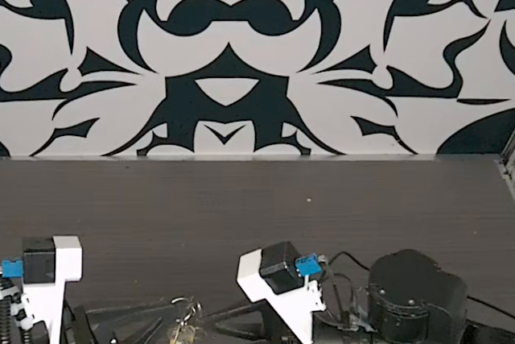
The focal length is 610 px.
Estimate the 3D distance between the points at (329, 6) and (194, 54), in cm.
24.7
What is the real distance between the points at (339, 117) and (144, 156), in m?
0.406
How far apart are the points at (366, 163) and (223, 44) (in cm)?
38.7
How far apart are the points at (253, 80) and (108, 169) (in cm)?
34.3
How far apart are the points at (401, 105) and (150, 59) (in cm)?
50.1
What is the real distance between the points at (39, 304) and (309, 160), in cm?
87.1
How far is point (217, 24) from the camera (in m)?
1.051
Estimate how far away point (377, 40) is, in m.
1.082
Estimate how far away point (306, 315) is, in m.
0.522
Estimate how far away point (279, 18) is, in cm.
104.8
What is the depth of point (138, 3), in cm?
102.2
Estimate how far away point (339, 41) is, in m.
1.084
